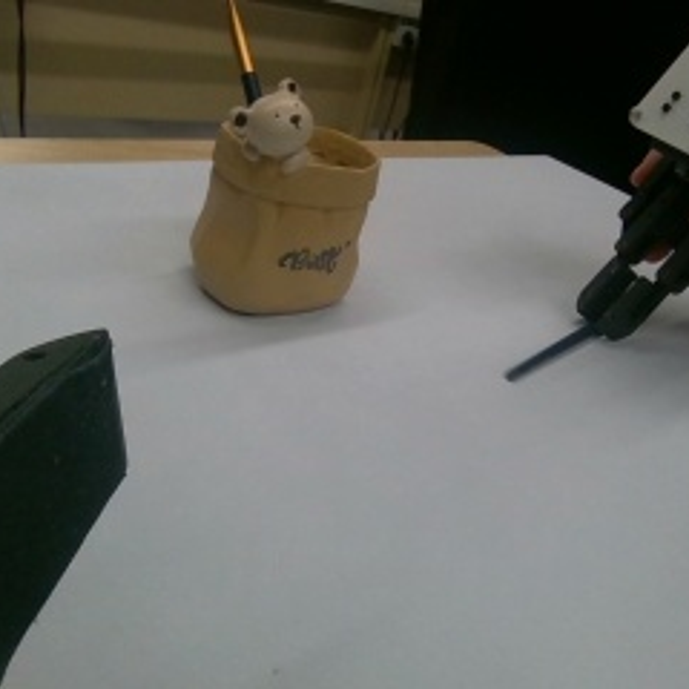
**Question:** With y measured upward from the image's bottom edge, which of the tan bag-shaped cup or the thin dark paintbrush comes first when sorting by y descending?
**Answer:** The tan bag-shaped cup.

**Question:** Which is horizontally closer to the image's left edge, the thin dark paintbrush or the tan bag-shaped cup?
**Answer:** The tan bag-shaped cup.

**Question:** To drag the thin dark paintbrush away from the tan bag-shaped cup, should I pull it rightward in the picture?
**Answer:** Yes.

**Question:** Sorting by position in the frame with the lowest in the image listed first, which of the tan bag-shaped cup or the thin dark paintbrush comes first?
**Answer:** The thin dark paintbrush.

